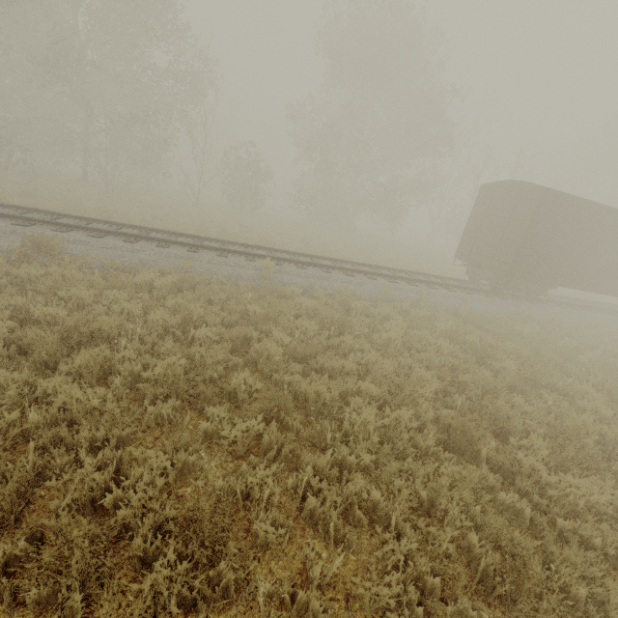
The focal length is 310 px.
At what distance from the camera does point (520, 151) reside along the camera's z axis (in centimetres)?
2677

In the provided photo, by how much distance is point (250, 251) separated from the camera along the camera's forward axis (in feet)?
41.0

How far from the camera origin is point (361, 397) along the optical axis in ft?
18.3

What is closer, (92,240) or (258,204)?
(92,240)

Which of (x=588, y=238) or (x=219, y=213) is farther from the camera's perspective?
(x=219, y=213)

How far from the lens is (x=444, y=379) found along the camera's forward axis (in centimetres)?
667

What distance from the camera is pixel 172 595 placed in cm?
257

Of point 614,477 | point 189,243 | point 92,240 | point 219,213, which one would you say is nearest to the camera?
point 614,477

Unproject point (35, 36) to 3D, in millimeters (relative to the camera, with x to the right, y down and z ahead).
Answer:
(-16459, -16401, 18578)

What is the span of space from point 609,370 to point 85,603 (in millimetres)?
12420

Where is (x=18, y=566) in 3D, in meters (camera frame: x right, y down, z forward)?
(-2.51, 2.23, 2.67)

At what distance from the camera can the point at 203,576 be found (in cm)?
271

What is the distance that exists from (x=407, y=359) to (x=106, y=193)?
22862mm

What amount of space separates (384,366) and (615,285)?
15754 mm

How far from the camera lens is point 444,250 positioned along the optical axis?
33844 millimetres

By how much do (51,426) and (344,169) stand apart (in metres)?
28.9

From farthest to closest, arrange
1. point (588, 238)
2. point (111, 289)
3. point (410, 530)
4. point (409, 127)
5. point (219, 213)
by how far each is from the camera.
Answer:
point (409, 127), point (219, 213), point (588, 238), point (111, 289), point (410, 530)

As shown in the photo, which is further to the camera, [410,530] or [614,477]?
[614,477]

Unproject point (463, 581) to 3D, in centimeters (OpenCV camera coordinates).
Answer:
(163, 287, 325)

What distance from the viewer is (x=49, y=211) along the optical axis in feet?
36.2

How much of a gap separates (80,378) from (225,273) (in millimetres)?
5854

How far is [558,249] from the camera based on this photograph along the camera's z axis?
13367 millimetres

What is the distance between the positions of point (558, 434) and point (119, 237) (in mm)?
13023
